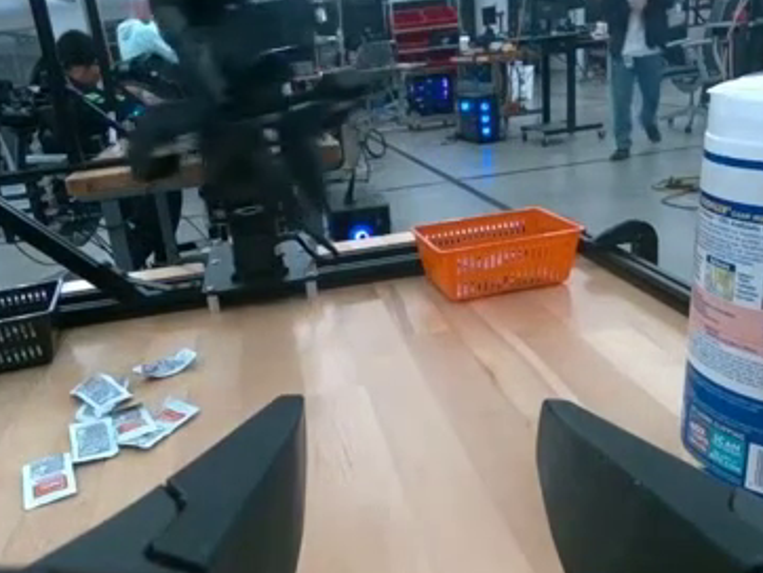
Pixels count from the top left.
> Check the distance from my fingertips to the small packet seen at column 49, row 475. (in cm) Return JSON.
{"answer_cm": 41.6}
